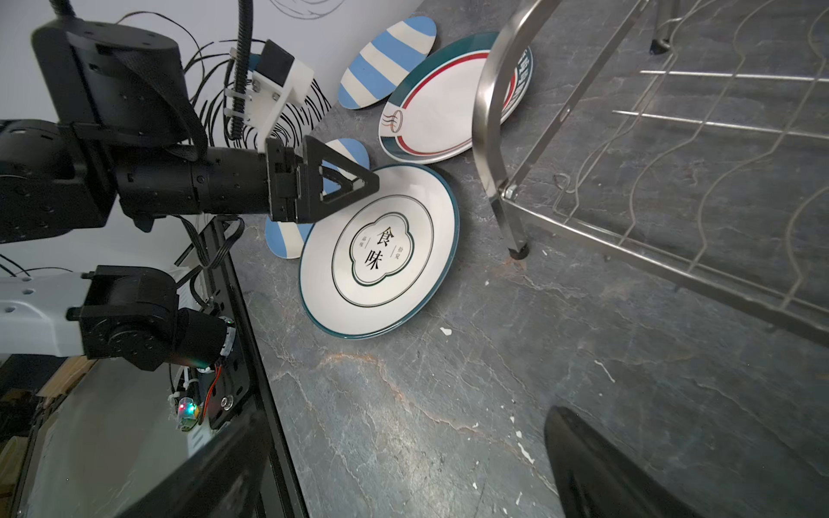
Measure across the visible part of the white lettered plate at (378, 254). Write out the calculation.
Real size ≈ 19.4 cm
Edge pixels: (310, 317), (450, 191)
Apparent size = sqrt((450 - 310)^2 + (317 - 191)^2) = 188 px
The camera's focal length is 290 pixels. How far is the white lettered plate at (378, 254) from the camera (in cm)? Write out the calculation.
Distance from the camera = focal length * real size / apparent size = 290 * 19.4 / 188 = 29.9 cm
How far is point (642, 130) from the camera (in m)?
0.25
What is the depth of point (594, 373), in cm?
19.4
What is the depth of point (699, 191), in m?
0.21
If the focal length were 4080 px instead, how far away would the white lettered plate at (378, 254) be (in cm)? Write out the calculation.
Distance from the camera = focal length * real size / apparent size = 4080 * 19.4 / 188 = 421.0 cm
